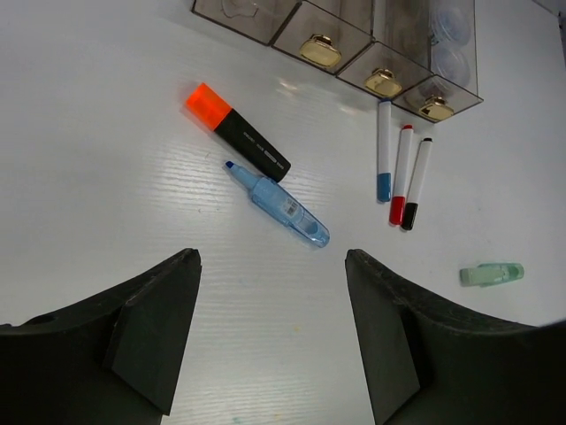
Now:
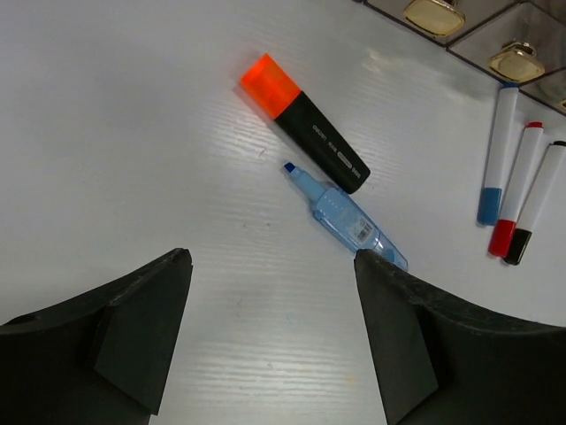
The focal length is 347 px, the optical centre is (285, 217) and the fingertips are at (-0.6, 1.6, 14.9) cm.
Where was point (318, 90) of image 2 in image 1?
[245, 108]
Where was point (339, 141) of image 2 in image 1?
[264, 143]
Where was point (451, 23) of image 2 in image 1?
[332, 57]
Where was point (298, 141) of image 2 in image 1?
[233, 145]
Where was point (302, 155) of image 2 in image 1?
[238, 155]
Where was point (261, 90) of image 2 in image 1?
[201, 109]
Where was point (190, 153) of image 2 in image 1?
[151, 158]
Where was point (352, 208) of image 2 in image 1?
[280, 192]
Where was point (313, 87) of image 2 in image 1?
[240, 106]
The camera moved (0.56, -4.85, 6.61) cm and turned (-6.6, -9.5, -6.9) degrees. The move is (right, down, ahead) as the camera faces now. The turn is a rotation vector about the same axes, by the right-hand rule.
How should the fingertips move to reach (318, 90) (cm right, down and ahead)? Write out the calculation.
In image 1: (245, 108)
Lens distortion: small
Corrected for the turn = (245, 108) rotated by (6.6, 9.5, 6.9) degrees = (319, 62)
Disparity in y = 62 - 90 = -28 px
Pixels from centre = 62 - 217 = -155 px
Depth = (focal length × move down - pixels from centre × move ahead) / disparity = (347 × (-4.85) - (-155) × 6.61) / (-28) = (-1682.95 - (-1024.55)) / (-28) = -658.4 / (-28) = 23.5 cm
Right of the camera = (x - centre x) × depth / focal length = (318 - 285) × 23.5 / 347 = 2.2 cm
Down from the camera = (y - centre y) × depth / focal length = (90 - 217) × 23.5 / 347 = -8.6 cm
Offset = (right, down, depth) - fingertips = (2.2, -8.6, 23.5) - (-0.6, 1.6, 14.9) = (2.8, -10.2, 8.6) cm
Would the fingertips close on that exact spot? no
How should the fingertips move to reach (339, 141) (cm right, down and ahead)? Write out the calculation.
In image 1: (264, 143)
Lens distortion: small
Corrected for the turn = (264, 143) rotated by (6.6, 9.5, 6.9) degrees = (334, 101)
Disparity in y = 101 - 141 = -40 px
Pixels from centre = 101 - 217 = -116 px
Depth = (focal length × move down - pixels from centre × move ahead) / disparity = (347 × (-4.85) - (-116) × 6.61) / (-40) = (-1682.95 - (-766.76)) / (-40) = -916.19 / (-40) = 22.9 cm
Right of the camera = (x - centre x) × depth / focal length = (339 - 285) × 22.9 / 347 = 3.6 cm
Down from the camera = (y - centre y) × depth / focal length = (141 - 217) × 22.9 / 347 = -5.0 cm
Offset = (right, down, depth) - fingertips = (3.6, -5.0, 22.9) - (-0.6, 1.6, 14.9) = (4.2, -6.6, 8.0) cm
Would the fingertips close on that exact spot? no
